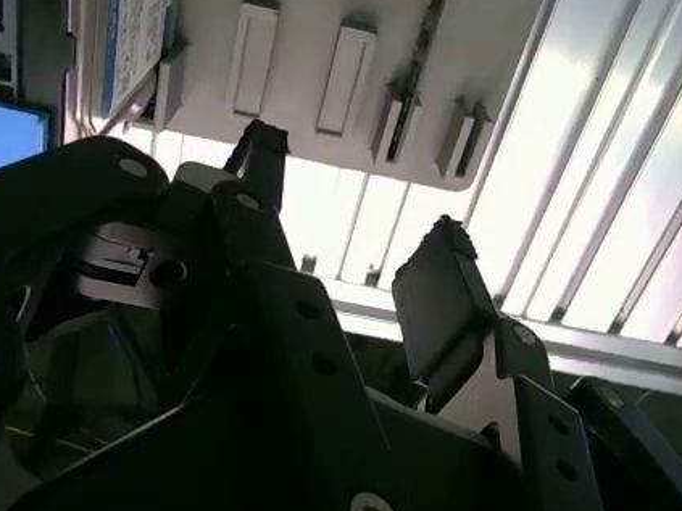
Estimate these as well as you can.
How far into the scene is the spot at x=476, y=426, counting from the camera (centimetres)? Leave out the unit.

10.3

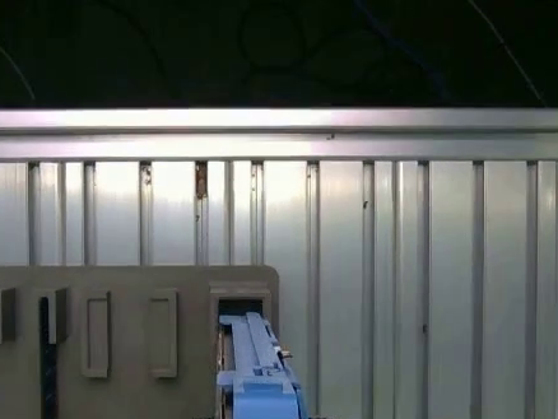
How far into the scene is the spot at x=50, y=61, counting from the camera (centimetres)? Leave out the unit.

116.4

